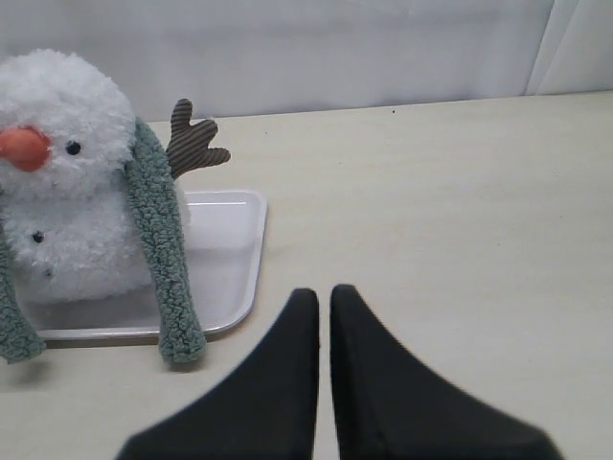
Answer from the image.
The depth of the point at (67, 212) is 32.0 centimeters.
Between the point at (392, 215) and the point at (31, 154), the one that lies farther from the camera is the point at (392, 215).
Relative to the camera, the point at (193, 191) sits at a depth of 52.3 centimeters.
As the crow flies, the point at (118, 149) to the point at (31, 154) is 5.1 centimeters.
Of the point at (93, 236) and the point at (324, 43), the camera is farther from the point at (324, 43).
